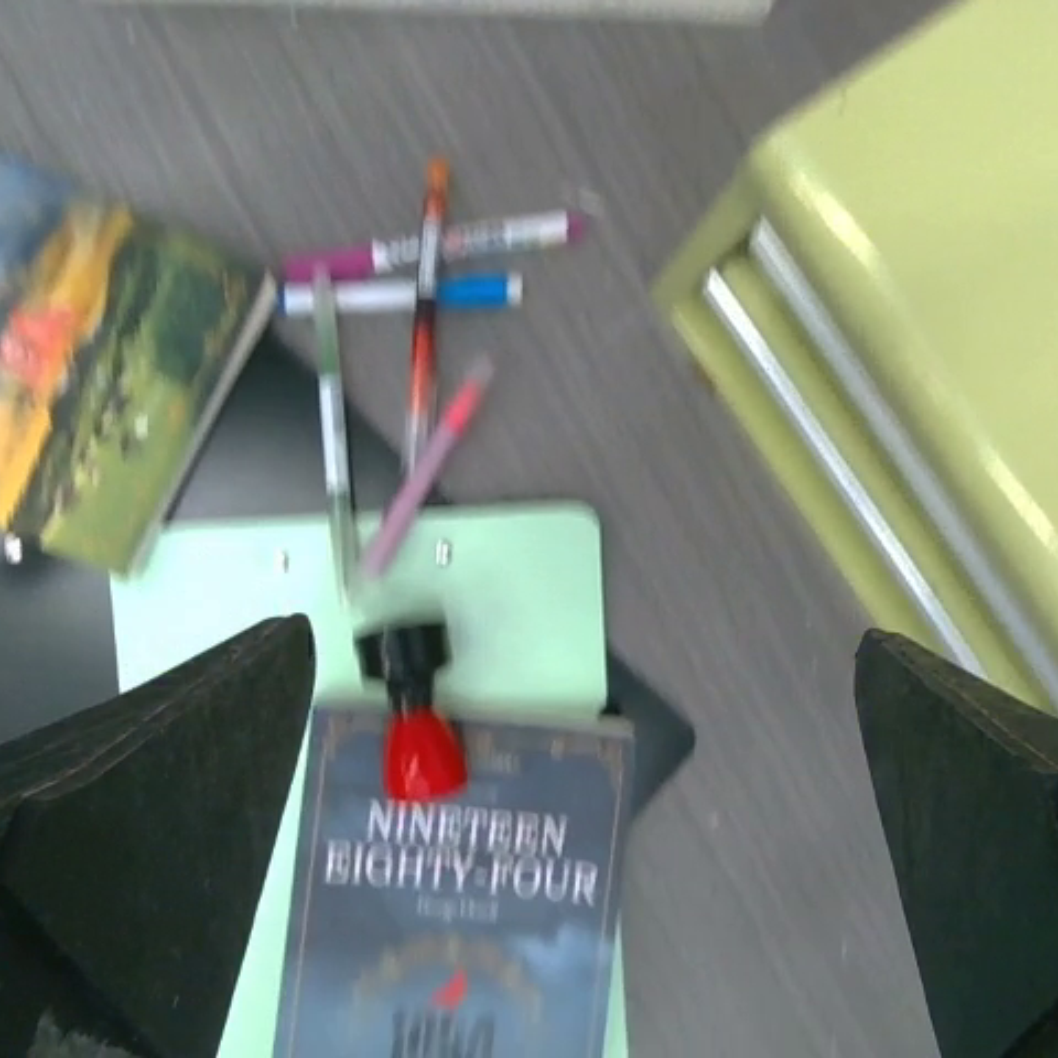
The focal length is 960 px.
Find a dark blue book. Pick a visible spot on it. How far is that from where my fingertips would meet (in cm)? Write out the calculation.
Where the fingertips would meet: at (576, 640), depth ~ 14.9 cm
Dark blue book: at (450, 935), depth ~ 42.5 cm
Forward = object depth - fingertip depth = 42.5 - 14.9 = 27.6 cm
Right of the fingertips ~ -6.2 cm
Down from the fingertips ~ 16.4 cm
Distance = sqrt(forward**2 + right**2 + down**2) = sqrt(27.6**2 + (-6.2)**2 + 16.4**2) = 32.7 cm
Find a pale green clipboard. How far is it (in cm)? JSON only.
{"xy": [497, 563], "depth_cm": 44.4}
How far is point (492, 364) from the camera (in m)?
0.456
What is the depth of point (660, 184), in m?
0.474
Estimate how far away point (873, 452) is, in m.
0.400
